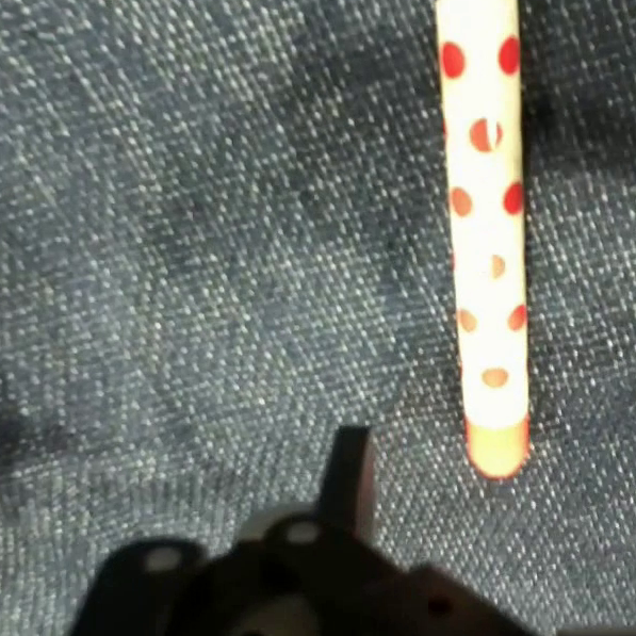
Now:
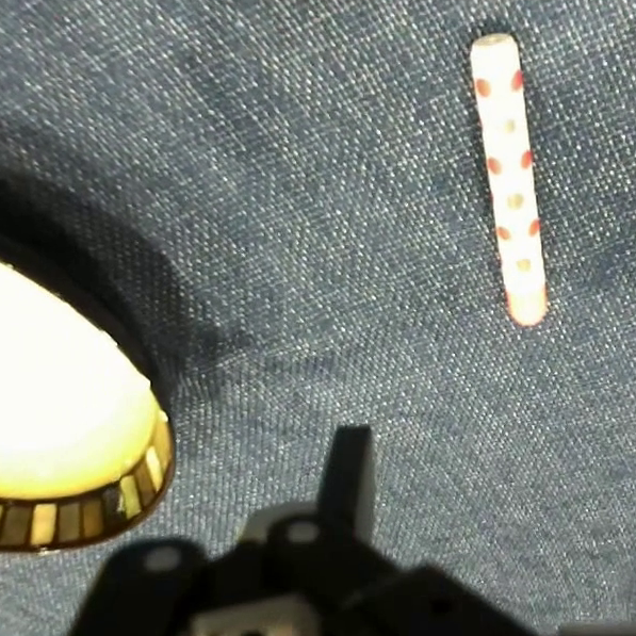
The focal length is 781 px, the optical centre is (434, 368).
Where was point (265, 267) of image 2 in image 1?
[98, 332]
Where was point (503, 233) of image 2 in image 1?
[467, 321]
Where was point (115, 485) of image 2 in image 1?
out of view
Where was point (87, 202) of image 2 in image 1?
out of view
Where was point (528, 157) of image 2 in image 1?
[519, 196]
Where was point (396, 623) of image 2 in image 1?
on the gripper
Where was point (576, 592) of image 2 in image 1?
out of view
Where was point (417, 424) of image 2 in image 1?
hidden
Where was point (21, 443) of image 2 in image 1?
out of view
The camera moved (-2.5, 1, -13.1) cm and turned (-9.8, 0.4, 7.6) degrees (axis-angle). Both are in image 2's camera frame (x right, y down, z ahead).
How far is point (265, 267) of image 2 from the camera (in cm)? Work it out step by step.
Match in image 1: (98, 332)
Lens distortion: small
With the camera's turn undone = (98, 332) rotated by (9.8, -0.4, -7.6) degrees = (75, 242)
Disparity in x = 75 − 265 = -190 px
Pixels from centre = 75 − 434 = -359 px
Depth = (focal length × move right − pixels from centre × move ahead) ÷ disparity = (781 × (-2.5) − (-359) × (-13.1)) ÷ (-190) = (-1952.5 − 4702.9) ÷ (-190) = -6655.4 ÷ (-190) = 35.0 cm
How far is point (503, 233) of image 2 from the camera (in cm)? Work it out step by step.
Match in image 1: (467, 321)
Lens distortion: small
With the camera's turn undone = (467, 321) rotated by (9.8, -0.4, -7.6) degrees = (447, 181)
Disparity in x = 447 − 503 = -56 px
Pixels from centre = 447 − 434 = 13 px
Depth = (focal length × move right − pixels from centre × move ahead) ÷ disparity = (781 × (-2.5) − 13 × (-13.1)) ÷ (-56) = (-1952.5 − (-170.3)) ÷ (-56) = -1782.2 ÷ (-56) = 31.8 cm
